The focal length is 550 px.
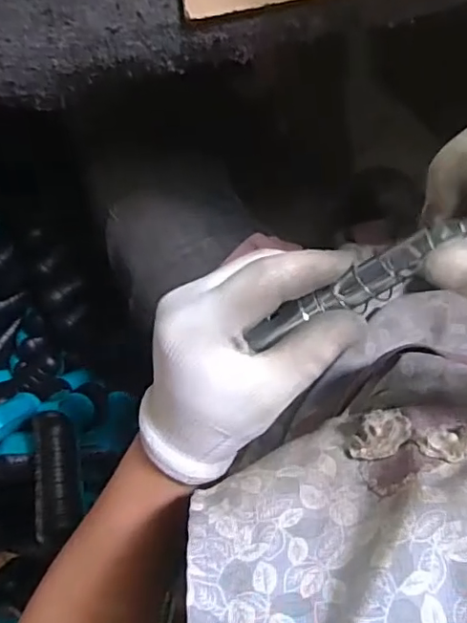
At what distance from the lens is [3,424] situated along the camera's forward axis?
508mm

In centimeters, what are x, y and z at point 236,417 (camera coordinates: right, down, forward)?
(0.2, 5.0, 25.7)

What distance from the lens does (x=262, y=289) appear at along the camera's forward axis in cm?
23.9

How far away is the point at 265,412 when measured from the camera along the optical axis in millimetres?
256

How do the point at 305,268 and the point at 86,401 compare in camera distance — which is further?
the point at 86,401

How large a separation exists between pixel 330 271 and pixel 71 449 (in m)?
0.31

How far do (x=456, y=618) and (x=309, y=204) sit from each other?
0.69 meters

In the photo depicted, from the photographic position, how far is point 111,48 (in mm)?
317

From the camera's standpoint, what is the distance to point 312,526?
0.23 metres

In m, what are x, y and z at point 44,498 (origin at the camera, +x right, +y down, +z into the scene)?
(-0.147, 0.149, 0.447)

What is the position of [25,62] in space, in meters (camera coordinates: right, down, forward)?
(-0.111, -0.135, 0.329)

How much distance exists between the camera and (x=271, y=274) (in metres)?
0.24

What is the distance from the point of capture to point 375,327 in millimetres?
460

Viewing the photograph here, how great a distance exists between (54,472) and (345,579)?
1.011ft

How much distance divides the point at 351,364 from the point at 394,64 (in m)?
0.54

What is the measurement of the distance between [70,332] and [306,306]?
1.553ft

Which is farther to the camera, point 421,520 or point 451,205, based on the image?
point 451,205

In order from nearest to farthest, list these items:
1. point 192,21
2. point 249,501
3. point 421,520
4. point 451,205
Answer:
1. point 421,520
2. point 451,205
3. point 249,501
4. point 192,21

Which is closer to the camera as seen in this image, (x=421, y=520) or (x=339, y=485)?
(x=421, y=520)

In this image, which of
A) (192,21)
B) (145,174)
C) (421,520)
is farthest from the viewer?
(145,174)

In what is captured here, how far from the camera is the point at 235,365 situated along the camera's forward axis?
25.0 centimetres

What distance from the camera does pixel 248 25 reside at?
29.9 cm

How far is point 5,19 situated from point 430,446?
12.55 inches
